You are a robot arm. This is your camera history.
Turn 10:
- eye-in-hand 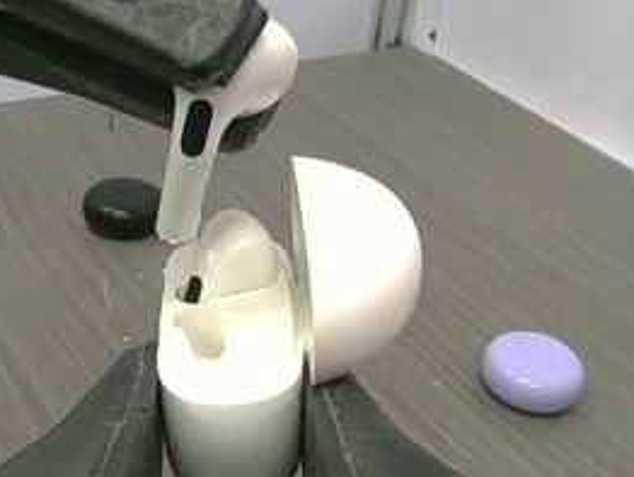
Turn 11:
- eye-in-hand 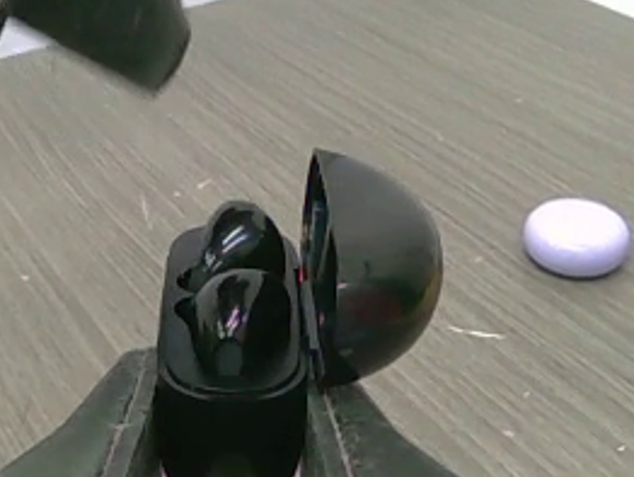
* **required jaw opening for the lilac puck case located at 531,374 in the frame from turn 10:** 4.8 cm.
